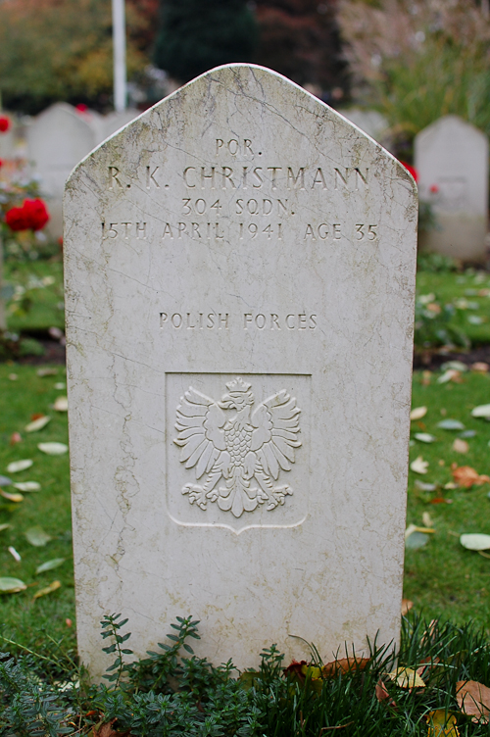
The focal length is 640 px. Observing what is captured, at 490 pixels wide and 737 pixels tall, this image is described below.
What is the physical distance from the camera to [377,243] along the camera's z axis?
174cm

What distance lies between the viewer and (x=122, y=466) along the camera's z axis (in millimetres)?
1865

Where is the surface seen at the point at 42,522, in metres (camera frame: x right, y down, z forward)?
(-0.92, 0.70, 2.90)

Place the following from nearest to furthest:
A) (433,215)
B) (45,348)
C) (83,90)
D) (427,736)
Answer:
(427,736) → (45,348) → (433,215) → (83,90)

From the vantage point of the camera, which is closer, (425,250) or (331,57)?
(425,250)

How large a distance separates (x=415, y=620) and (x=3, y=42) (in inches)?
1057

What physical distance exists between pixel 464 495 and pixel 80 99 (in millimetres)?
26919

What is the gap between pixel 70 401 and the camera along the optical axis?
1.85m

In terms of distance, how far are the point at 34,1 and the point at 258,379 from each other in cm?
2892

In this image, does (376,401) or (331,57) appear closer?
(376,401)

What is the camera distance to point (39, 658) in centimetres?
202

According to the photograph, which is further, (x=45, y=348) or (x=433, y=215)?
(x=433, y=215)

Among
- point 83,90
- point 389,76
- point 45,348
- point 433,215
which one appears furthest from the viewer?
point 83,90

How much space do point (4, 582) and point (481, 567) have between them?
6.11 ft

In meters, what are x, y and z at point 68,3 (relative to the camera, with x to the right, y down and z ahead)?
(-6.84, -14.12, 24.70)

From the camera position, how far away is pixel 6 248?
812cm

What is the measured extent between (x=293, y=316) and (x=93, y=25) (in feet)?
88.8

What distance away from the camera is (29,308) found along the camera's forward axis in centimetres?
552

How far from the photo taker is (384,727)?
165 centimetres

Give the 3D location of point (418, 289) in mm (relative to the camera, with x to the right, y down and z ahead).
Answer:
(1895, -859, 6957)

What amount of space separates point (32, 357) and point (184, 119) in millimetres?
3982

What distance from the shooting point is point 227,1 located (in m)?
21.0

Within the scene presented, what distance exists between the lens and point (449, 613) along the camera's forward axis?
89.3 inches
